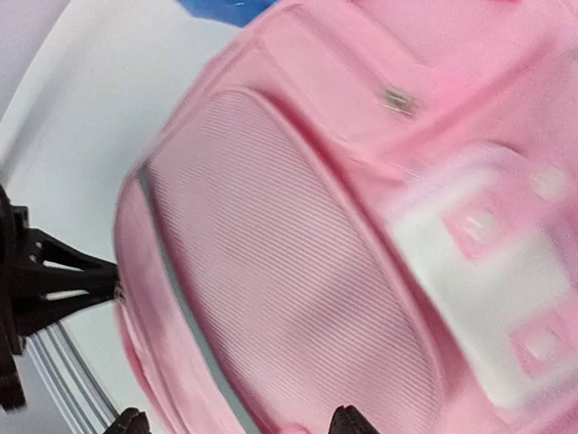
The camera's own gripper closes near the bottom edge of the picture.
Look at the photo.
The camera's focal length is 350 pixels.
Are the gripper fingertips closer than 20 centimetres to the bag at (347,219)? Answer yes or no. yes
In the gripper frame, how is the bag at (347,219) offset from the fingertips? right by 4.4 centimetres, then up by 3.1 centimetres, then forward by 7.9 centimetres
